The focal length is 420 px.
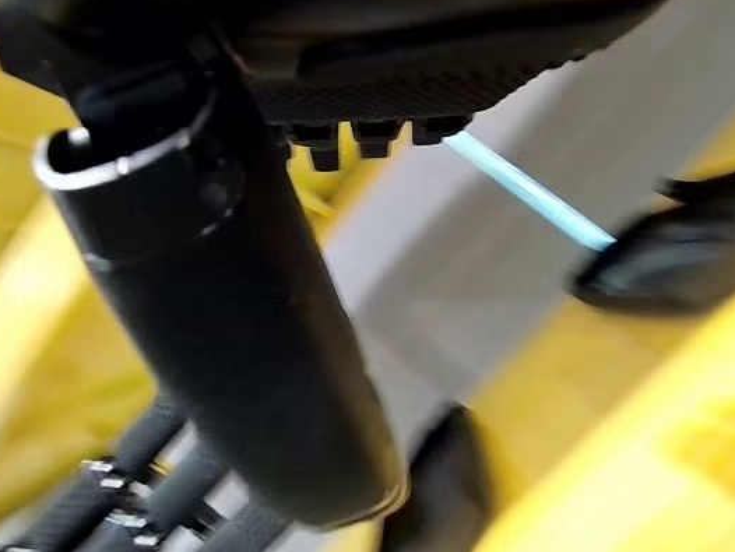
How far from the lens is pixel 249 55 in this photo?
4.9 cm

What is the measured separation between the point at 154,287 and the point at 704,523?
0.845ft

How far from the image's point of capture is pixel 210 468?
121mm

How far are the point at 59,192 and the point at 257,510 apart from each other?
0.10 m

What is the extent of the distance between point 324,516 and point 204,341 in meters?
0.04

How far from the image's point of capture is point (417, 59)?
0.05 m

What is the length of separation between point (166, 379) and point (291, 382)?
1.7cm

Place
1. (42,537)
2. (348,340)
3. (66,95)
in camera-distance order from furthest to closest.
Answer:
(42,537), (348,340), (66,95)

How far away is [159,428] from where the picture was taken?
0.13m

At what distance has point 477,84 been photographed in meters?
0.06

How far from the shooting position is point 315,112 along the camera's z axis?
0.07 meters

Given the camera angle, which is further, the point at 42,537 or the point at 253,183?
the point at 42,537

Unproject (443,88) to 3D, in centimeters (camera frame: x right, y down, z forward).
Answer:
(1.1, -2.7, 6.2)

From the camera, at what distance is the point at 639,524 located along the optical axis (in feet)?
0.72

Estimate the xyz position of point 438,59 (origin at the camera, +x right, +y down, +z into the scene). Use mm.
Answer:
(9, -28, 54)

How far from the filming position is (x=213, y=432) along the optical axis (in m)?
0.06

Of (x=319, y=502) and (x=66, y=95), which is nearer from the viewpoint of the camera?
(x=66, y=95)

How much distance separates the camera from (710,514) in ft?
0.65

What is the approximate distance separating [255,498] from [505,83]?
0.08m

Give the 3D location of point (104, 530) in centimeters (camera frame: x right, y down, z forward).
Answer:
(-7.5, 7.2, 11.5)

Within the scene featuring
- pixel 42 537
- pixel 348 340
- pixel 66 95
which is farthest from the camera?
pixel 42 537
